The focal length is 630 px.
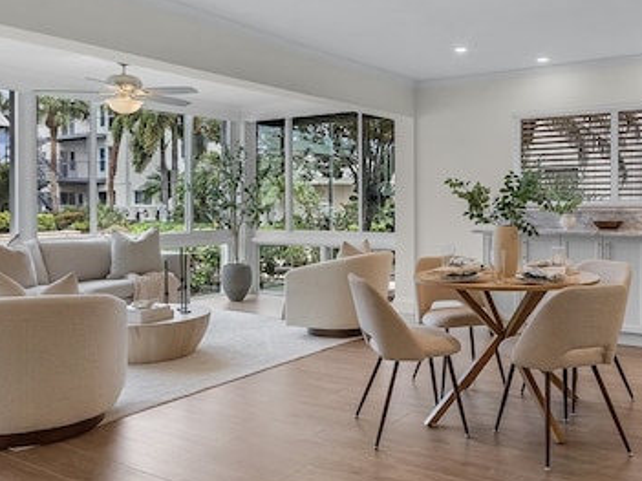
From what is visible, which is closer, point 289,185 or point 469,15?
point 469,15

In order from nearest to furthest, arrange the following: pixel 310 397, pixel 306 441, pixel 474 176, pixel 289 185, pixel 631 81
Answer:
pixel 306 441 < pixel 310 397 < pixel 631 81 < pixel 474 176 < pixel 289 185

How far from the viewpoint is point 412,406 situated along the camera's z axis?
3.85m

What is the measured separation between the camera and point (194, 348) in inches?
212

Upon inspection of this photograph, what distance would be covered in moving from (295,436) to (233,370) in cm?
145

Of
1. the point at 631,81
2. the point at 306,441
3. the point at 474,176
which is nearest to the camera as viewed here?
the point at 306,441

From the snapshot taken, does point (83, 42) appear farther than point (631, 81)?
No

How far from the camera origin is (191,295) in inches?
334

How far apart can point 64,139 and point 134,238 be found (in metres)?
1.31

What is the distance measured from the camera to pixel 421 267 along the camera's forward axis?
4.30 meters

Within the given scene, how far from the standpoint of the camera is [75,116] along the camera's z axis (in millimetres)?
7443

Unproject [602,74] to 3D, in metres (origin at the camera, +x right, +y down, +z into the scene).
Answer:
(2.64, -1.56, 5.58)

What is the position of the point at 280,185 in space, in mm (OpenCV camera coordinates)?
(-523, -765, 8844)

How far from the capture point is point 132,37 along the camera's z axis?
4084 millimetres

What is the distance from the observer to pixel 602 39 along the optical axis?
483cm

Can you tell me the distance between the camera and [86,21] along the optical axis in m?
3.83

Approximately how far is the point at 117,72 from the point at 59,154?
1201 millimetres

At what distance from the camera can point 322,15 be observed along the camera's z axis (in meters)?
4.47

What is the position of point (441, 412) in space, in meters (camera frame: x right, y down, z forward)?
(0.68, 0.95, 3.49)

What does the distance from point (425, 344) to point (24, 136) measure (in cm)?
525

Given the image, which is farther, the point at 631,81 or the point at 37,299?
the point at 631,81

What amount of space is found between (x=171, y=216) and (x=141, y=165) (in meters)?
0.75

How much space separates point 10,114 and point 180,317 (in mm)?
3172
